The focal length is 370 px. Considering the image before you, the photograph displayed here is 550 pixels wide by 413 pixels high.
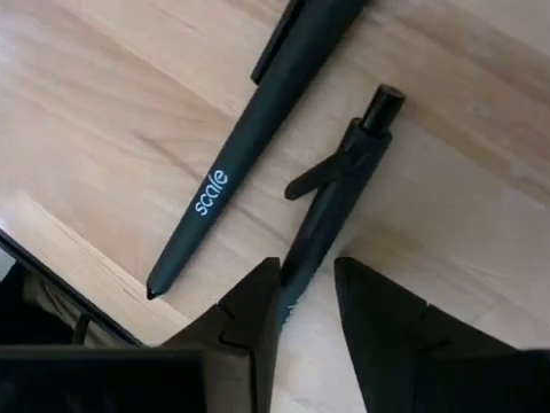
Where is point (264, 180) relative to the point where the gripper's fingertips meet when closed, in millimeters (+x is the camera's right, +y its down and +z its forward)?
(-13, -26, -1)

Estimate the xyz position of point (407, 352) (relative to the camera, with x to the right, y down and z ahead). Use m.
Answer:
(0.022, 0.025, 0.062)

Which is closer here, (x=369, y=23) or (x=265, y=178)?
(x=369, y=23)

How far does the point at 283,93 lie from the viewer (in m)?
0.091

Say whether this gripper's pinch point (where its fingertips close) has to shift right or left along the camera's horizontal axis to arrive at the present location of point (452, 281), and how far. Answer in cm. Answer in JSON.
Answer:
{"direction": "right", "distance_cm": 3.9}

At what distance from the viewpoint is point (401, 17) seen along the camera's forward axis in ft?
0.265

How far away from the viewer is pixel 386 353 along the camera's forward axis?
71 mm

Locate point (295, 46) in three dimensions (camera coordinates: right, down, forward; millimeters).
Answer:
(5, -37, 86)

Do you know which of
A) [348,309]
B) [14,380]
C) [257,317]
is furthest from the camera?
[348,309]

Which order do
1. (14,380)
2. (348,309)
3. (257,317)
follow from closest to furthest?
(14,380) → (257,317) → (348,309)

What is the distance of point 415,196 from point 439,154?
0.040 ft

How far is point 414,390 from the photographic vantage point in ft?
0.197

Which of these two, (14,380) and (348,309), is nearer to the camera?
(14,380)

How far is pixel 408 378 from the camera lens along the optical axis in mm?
62

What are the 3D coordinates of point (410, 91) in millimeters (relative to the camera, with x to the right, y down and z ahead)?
(32, -27, 86)

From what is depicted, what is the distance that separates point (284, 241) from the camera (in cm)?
11.4

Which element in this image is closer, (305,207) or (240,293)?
(240,293)

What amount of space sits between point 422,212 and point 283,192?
38 millimetres

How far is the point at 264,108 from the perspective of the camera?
0.308 feet

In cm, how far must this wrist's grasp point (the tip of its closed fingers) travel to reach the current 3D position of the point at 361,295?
2.8

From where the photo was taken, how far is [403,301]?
0.073m

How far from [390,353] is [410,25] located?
6.9 cm

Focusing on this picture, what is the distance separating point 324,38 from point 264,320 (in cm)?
6.3

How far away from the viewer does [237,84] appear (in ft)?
0.331

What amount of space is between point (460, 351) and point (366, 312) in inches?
1.03
